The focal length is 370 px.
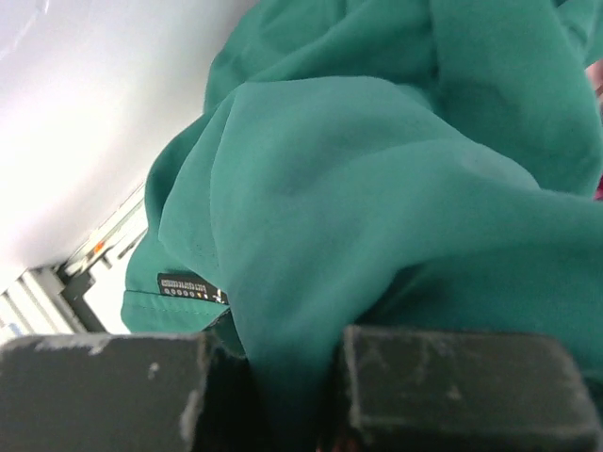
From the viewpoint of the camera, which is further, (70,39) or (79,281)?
(79,281)

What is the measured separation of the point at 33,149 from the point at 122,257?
166 mm

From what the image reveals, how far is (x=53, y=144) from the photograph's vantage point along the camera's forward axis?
10.93 inches

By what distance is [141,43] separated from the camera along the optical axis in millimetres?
251

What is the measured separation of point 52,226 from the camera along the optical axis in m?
0.378

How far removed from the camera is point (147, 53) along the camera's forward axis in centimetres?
26.1

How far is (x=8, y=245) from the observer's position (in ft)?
1.164

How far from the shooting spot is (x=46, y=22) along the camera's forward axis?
197 mm

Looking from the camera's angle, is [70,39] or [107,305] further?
[107,305]

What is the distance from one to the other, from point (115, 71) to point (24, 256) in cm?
26.0

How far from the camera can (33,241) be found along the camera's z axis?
0.379 meters

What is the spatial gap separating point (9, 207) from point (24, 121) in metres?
0.105

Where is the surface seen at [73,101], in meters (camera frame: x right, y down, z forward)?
(-0.159, -0.088, 0.254)

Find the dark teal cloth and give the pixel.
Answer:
(377,179)

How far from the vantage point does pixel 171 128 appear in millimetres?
364

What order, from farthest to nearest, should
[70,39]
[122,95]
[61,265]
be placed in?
[61,265] → [122,95] → [70,39]

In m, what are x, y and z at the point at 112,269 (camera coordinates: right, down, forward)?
(-0.211, 0.046, 0.408)

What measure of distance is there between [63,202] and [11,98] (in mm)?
153
